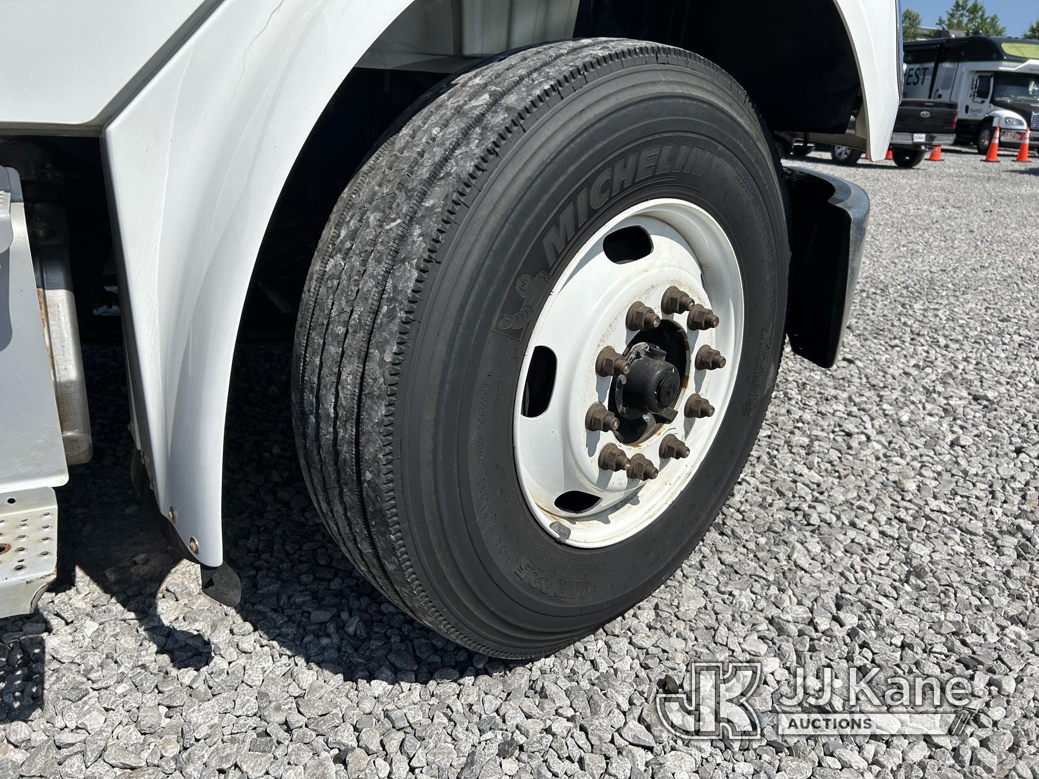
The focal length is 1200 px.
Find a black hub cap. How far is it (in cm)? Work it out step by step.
Location: (647, 383)
Endpoints: (634, 418), (661, 349)
Apparent span = √((661 − 634)² + (418 − 349)²) = 74 px
Physical span ≈ 12.8 cm
Depth = focal length × physical span ÷ apparent span = 1200 × 12.8 ÷ 74 = 207.6 cm
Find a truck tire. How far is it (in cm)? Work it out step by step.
Location: (530, 330)
Endpoints: (434, 629), (650, 43)
Apparent span = √((650 − 434)² + (629 − 43)²) = 625 px
Physical span ≈ 98.1 cm
Depth = focal length × physical span ÷ apparent span = 1200 × 98.1 ÷ 625 = 188.4 cm
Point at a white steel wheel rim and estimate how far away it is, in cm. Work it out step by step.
Location: (578, 382)
Endpoints: (563, 541), (684, 201)
Apparent span = √((684 − 563)² + (541 − 201)²) = 361 px
Physical span ≈ 62.1 cm
Depth = focal length × physical span ÷ apparent span = 1200 × 62.1 ÷ 361 = 206.4 cm
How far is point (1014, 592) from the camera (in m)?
2.403
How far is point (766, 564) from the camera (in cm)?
246.2
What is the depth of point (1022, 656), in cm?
221.5
